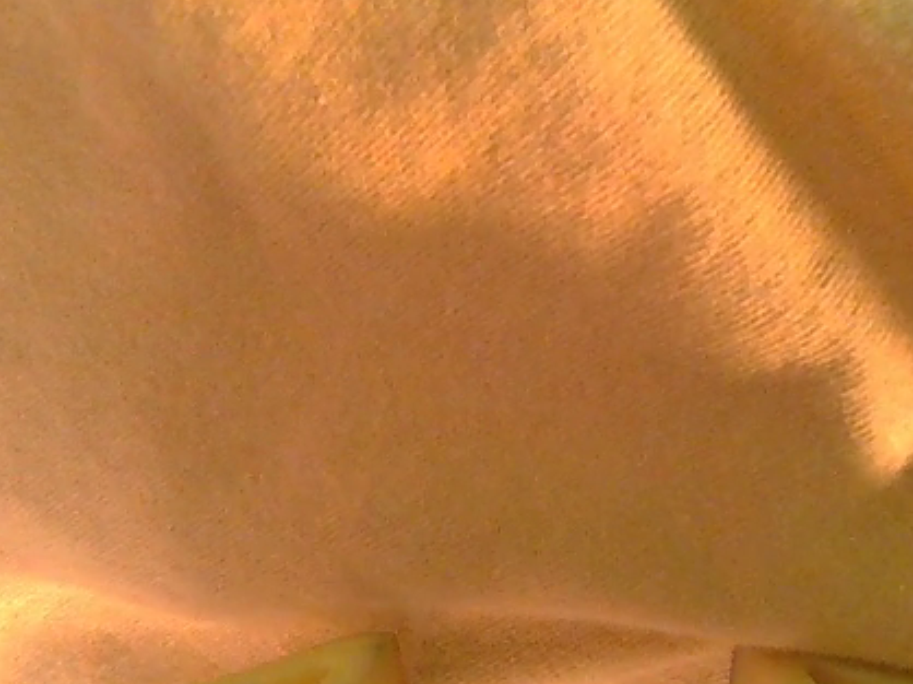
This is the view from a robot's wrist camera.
- By how much, and which way, is the cloth at (527, 254) off to the side of the gripper (metres)? Answer in JSON. Positive means right.
- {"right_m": -0.004}
- Along the approach vector, what's the offset from the TCP to the cloth at (527, 254) (metres)? Answer in JSON.
- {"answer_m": 0.005}
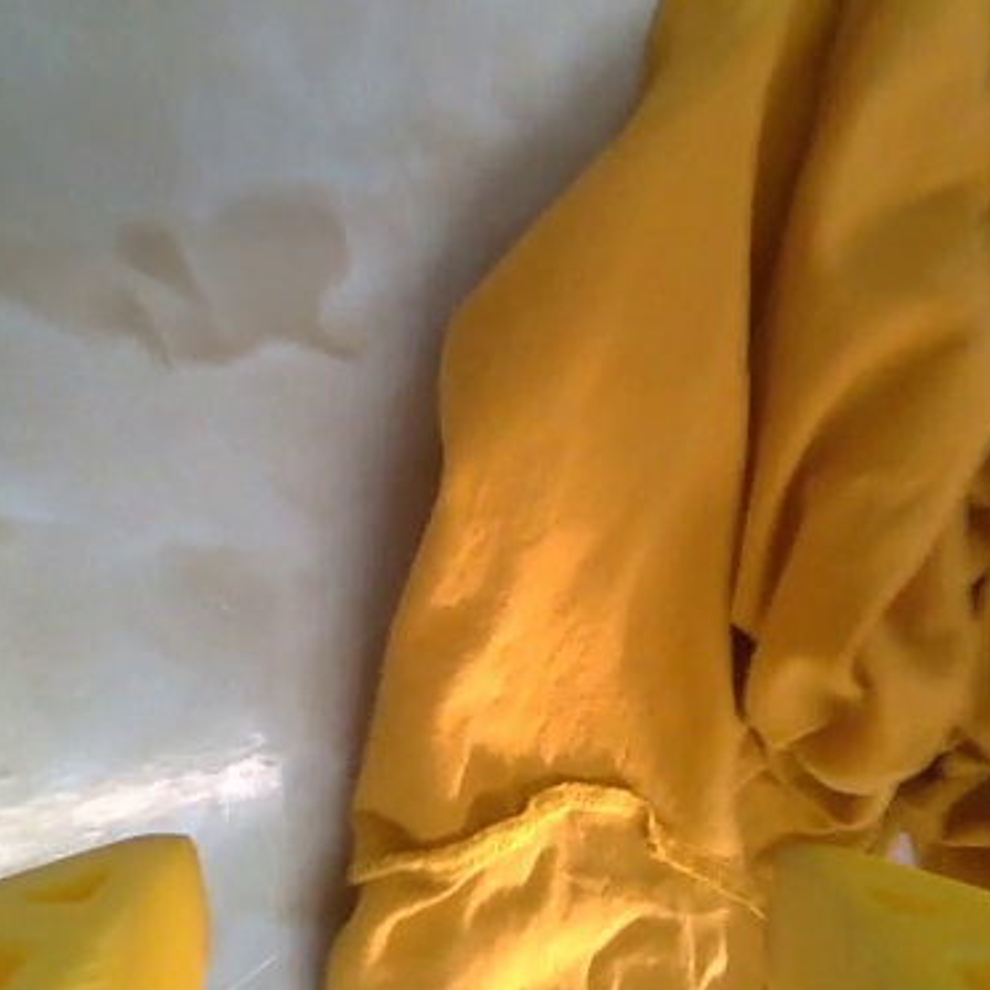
- By how much, and which way, is the t-shirt at (789, 451) off to the side of the gripper (metres)? Answer in JSON. Count right as positive.
- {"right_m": 0.064}
- Along the approach vector, what's the offset from the TCP to the t-shirt at (789, 451) (metres)? Answer in JSON.
- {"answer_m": 0.136}
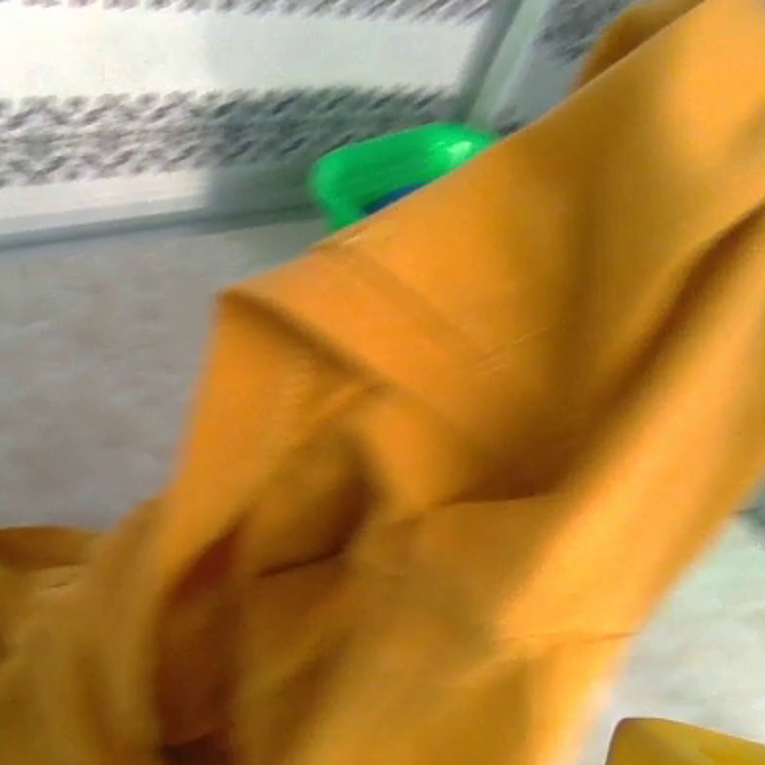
- By how much, and which way, is the shirt at (445, 488) off to the side of the gripper (metres)? Answer in JSON. Use signs: + is right.
- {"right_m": 0.034}
- Along the approach vector, what's the offset from the TCP to the shirt at (445, 488) (metres)? Answer in JSON.
- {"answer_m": 0.074}
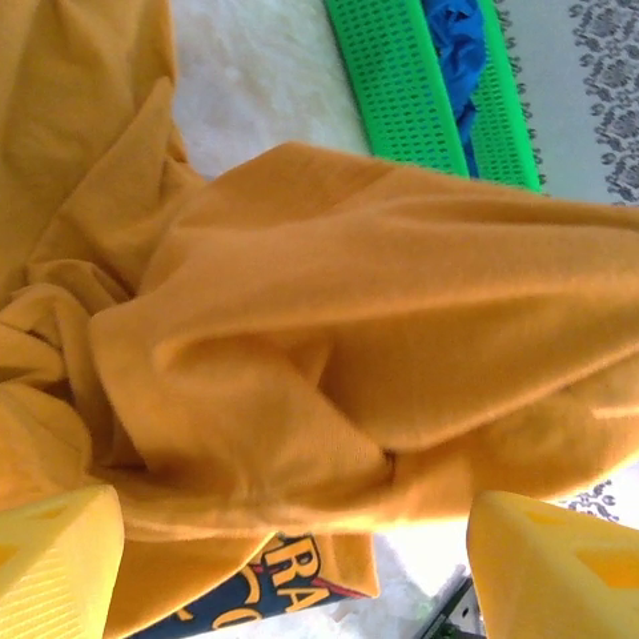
- By how much, and which way, is the inside-out t-shirt at (406, 306) off to the side of the gripper (metres)? Answer in JSON. Count right as positive.
- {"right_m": 0.027}
- Along the approach vector, what's the offset from the TCP to the inside-out t-shirt at (406, 306) (metres)? Answer in JSON.
- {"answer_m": 0.048}
